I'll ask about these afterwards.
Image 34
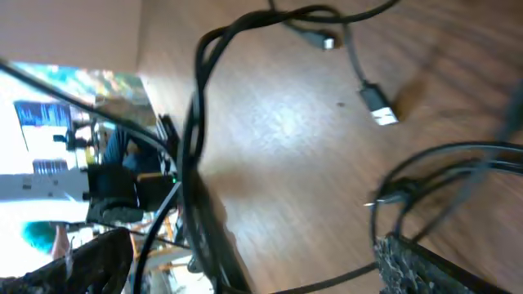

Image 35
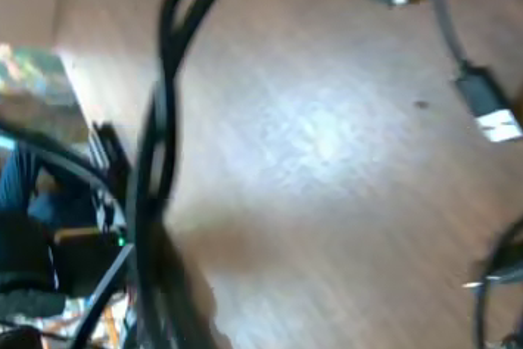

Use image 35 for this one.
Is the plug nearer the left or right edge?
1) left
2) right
2) right
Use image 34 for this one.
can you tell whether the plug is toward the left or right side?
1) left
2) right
2) right
